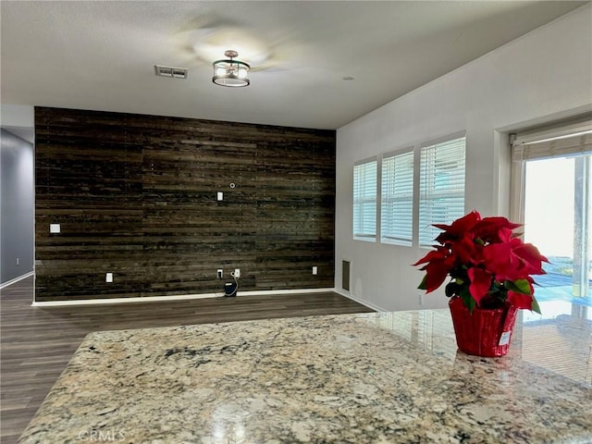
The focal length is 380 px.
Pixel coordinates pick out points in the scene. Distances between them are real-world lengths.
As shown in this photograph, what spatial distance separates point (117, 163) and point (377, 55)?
418 cm

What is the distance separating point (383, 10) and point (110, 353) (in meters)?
2.79

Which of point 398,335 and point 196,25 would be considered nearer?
point 398,335

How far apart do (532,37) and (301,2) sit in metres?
1.88

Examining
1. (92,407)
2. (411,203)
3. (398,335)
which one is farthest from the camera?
(411,203)

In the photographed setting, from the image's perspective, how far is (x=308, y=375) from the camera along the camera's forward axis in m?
0.91

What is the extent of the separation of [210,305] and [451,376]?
5.05m

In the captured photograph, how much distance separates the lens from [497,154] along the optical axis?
344 centimetres

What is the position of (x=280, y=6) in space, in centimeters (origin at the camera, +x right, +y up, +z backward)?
(-11, 153, -272)

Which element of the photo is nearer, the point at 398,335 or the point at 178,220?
the point at 398,335

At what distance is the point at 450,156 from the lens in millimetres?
4059

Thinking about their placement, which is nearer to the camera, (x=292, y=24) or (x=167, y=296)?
(x=292, y=24)

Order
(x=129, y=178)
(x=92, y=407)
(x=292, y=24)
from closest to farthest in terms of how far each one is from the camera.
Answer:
(x=92, y=407)
(x=292, y=24)
(x=129, y=178)

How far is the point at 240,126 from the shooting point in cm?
634

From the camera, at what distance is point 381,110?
5.30 metres

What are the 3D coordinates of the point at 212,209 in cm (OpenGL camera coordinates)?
(-136, 20, -623)

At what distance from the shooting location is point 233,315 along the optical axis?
5055mm

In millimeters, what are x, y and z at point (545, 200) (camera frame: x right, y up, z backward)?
(1992, 174, -3068)

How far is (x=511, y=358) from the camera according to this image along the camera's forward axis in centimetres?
104

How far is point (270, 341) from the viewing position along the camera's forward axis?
116cm

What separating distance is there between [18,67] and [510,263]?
191 inches

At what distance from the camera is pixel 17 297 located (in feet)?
19.7

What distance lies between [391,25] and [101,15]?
2203 mm
